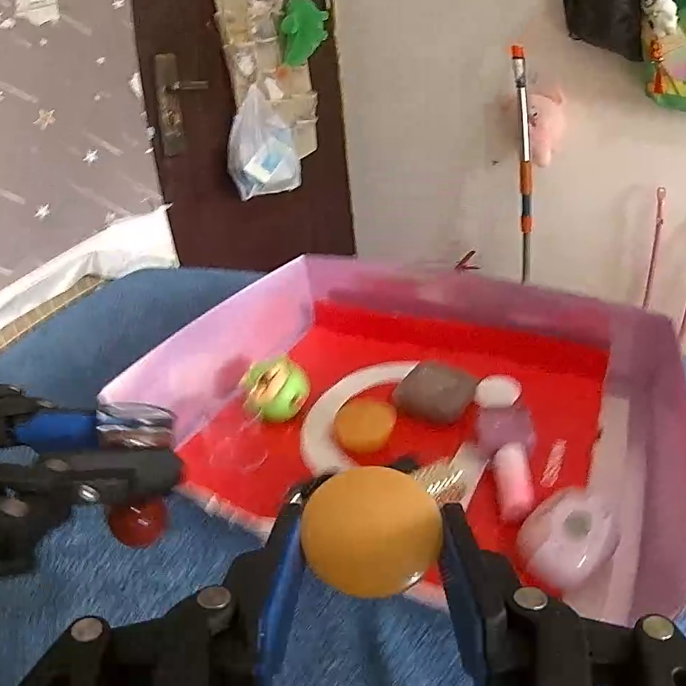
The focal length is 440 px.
Operator: Judging by the image, how wide do you think the orange ball seen at (370,526) is? Tell me briefly.
Robot: The orange ball seen at (370,526) is approximately 0.035 m in width.
